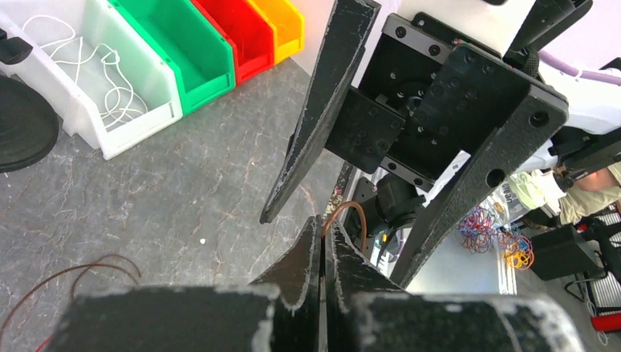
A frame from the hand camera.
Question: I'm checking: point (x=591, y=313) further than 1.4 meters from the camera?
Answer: Yes.

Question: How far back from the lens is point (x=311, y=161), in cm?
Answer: Approximately 20.1 centimeters.

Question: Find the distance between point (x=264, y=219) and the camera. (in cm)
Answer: Approximately 18.4 centimeters.

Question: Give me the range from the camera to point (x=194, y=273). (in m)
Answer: Approximately 0.432 meters.

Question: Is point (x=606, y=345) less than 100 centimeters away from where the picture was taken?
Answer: No.

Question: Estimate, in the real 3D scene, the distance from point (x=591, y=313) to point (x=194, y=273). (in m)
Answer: Approximately 3.879 meters.

